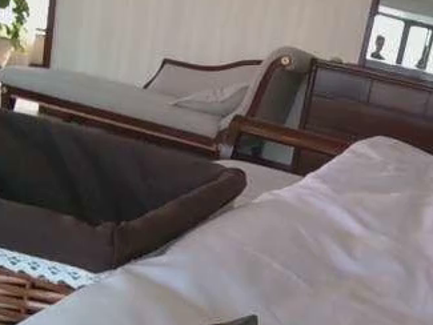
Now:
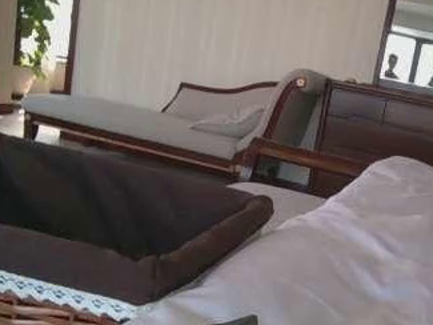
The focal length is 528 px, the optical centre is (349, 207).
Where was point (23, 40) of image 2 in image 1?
[0, 11]
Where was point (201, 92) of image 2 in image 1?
[185, 69]
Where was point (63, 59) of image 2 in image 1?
[42, 32]
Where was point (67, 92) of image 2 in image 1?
[46, 66]
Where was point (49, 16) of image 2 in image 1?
out of view
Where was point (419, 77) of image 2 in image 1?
[406, 59]
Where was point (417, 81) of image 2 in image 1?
[404, 63]
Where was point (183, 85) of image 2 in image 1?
[166, 62]
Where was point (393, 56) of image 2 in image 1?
[380, 37]
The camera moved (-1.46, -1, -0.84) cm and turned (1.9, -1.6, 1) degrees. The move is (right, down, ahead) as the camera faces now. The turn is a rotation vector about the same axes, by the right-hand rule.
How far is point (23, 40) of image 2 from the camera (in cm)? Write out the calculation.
Match in image 1: (0, 11)
Lens distortion: too large to triangulate
Depth ≈ 482.9 cm
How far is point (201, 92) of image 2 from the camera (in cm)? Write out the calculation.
Match in image 1: (185, 69)
Lens distortion: small
Corrected for the turn = (185, 69) rotated by (-1.9, 1.6, -1) degrees = (200, 91)
Disparity in x = 200 − 201 = -1 px, too small to triangulate
Depth ≈ 372.3 cm
